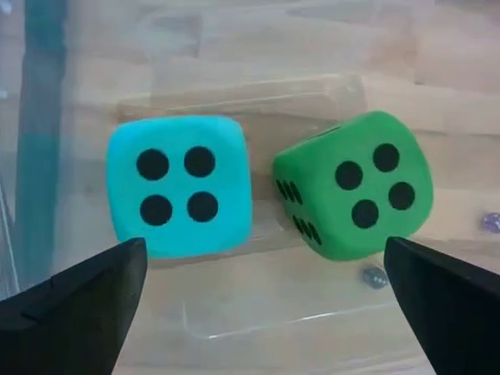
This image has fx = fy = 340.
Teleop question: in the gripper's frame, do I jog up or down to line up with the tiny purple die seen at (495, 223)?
Down

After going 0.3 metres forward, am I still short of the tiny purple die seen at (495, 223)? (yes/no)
No

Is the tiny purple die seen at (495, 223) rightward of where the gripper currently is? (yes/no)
Yes

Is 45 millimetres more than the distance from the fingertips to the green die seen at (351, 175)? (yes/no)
No

